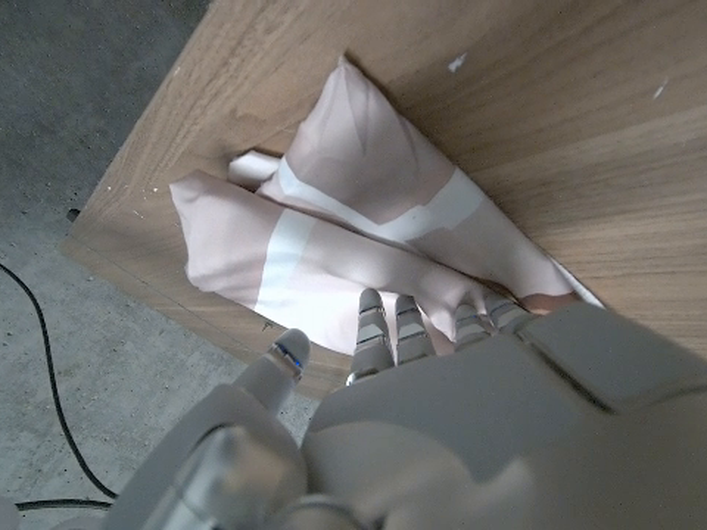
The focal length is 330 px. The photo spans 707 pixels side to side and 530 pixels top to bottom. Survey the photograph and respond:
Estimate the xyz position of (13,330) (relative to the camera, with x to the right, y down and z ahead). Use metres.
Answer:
(-0.688, 0.123, 0.684)

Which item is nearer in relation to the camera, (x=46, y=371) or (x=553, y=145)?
(x=553, y=145)

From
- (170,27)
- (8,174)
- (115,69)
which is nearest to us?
(8,174)

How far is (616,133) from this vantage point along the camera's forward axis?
11.4 cm

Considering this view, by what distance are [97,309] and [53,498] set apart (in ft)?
1.20

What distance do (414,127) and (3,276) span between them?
0.91 metres

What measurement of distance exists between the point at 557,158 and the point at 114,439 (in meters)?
0.99

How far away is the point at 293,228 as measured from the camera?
0.18 metres

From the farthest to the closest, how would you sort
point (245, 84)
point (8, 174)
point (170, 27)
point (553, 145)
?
point (170, 27) → point (8, 174) → point (245, 84) → point (553, 145)

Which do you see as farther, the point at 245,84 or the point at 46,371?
the point at 46,371

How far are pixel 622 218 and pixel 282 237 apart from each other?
0.16 metres

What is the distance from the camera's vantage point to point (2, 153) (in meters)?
0.70

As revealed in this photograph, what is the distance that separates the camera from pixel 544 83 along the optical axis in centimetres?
11.1

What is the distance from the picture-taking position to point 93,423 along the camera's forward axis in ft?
2.46

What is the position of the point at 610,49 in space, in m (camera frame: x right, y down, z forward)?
(0.077, -0.059, 0.097)

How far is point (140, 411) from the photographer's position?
0.81 m

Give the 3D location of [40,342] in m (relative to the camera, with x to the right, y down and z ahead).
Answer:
(-0.659, 0.151, 0.708)

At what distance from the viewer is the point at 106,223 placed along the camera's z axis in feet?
1.43

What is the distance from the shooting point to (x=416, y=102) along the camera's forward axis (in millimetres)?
135

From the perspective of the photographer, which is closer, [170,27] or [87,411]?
[87,411]

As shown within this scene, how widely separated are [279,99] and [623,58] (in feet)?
0.44

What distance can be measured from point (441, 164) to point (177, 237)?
32.8 cm

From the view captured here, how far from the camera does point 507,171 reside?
142mm
